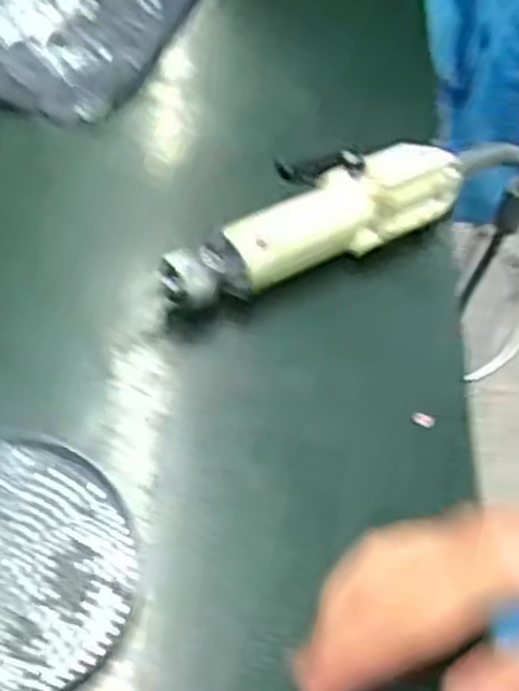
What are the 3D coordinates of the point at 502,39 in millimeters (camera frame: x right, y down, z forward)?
(213, -269, 833)

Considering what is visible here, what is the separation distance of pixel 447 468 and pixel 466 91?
21.12 inches

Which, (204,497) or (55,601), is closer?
(55,601)

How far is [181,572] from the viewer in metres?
0.38

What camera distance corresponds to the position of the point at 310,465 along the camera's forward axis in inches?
16.72

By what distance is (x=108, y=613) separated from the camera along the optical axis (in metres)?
0.37

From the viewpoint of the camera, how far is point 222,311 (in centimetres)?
45.3

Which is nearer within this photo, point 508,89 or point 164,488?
point 164,488

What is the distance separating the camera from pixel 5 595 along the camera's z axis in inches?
14.38

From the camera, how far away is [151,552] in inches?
15.13

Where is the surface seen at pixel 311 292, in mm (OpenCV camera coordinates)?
(26, -26, 473)

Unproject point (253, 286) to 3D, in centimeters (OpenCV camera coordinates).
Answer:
(-0.3, -2.9, 45.7)

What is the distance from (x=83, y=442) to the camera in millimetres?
415

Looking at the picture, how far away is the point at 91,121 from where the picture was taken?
521 mm

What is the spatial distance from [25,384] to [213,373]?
89 millimetres

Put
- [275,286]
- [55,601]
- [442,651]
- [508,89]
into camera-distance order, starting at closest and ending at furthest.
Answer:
[442,651] → [55,601] → [275,286] → [508,89]

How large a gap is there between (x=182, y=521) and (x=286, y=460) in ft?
0.19

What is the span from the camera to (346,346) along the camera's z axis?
0.46 m

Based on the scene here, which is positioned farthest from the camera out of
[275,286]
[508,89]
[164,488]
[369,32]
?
[508,89]

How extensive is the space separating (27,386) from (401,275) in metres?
0.20

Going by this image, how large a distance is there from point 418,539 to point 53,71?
324 mm

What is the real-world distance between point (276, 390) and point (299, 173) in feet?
0.39

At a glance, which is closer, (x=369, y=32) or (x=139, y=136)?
(x=139, y=136)
